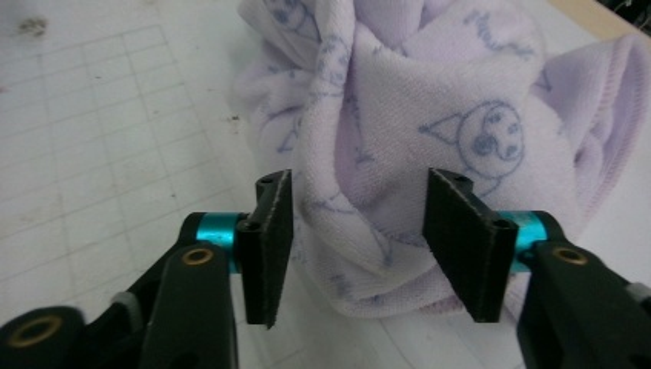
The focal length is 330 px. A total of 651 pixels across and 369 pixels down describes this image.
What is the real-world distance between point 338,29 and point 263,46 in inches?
3.61

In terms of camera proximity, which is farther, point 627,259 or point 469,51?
point 627,259

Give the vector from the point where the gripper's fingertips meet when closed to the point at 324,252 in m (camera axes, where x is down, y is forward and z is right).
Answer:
(0.017, 0.003, -0.009)

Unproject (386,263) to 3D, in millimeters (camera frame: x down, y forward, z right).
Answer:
(25, 103, 19)

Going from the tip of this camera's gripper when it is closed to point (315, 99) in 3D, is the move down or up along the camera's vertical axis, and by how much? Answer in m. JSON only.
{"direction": "up", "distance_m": 0.032}

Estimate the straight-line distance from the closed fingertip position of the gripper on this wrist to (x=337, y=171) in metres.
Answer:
0.01

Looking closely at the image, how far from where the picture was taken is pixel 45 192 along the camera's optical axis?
0.15 metres

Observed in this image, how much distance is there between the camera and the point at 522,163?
0.10 m

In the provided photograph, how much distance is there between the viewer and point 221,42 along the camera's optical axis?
8.21 inches

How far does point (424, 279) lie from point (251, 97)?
0.403ft

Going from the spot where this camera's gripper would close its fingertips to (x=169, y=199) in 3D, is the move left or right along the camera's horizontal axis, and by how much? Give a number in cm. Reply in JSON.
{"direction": "left", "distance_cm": 8.1}

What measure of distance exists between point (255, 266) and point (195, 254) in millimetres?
13

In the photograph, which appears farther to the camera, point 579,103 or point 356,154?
point 579,103

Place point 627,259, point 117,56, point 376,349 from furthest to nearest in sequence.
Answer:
point 117,56, point 627,259, point 376,349

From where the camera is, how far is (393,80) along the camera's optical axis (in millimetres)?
97

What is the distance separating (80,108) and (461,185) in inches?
7.80

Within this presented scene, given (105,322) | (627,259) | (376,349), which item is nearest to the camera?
(105,322)

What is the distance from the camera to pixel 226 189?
0.518ft

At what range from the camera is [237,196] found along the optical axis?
156mm

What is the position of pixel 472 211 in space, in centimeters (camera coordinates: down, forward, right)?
(0.6, 7.0, 3.1)

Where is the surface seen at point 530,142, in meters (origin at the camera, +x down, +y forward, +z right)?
(-0.012, 0.095, 0.059)

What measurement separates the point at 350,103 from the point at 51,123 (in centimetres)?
16.6

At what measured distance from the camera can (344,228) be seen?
0.325ft

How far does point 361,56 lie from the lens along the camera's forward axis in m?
0.10

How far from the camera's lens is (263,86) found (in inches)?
6.54

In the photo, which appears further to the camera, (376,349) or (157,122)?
(157,122)

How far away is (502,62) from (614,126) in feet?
0.39
